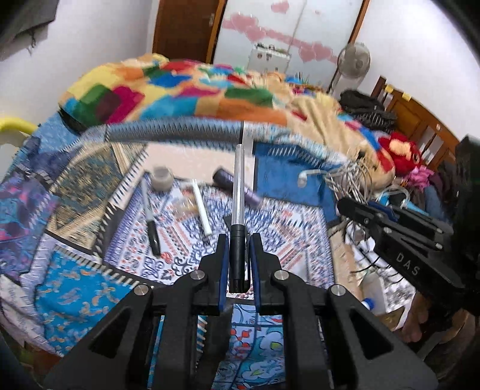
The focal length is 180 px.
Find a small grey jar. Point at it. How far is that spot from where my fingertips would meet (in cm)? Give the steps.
Where the fingertips would meet: pixel (240, 241), depth ≈ 13.1 cm
Small grey jar: pixel (162, 178), depth ≈ 24.8 cm
Forward = object depth − fingertip depth = 24.8 − 13.1 = 11.7 cm
Right of the fingertips ≈ -11.2 cm
Down from the fingertips ≈ -5.6 cm
Total distance = √(forward² + right² + down²) = √(11.7² + (-11.2)² + (-5.6)²) = 17.1 cm
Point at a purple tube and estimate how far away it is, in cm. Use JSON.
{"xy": [253, 199], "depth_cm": 27.0}
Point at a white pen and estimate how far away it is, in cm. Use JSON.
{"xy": [202, 210], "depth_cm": 23.2}
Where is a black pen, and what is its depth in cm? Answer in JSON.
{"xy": [151, 228], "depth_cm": 21.3}
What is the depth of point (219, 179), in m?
0.275
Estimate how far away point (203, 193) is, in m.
0.276
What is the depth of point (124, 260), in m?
0.182
